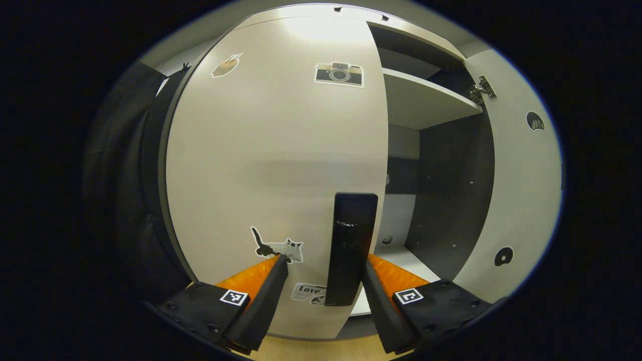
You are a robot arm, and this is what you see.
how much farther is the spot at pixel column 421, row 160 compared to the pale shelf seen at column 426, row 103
19.3cm
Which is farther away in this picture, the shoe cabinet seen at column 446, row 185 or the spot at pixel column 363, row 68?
the shoe cabinet seen at column 446, row 185
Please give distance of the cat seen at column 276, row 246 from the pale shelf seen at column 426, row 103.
36.8cm
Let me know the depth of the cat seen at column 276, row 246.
14.8cm
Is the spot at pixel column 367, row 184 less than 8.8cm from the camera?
nope
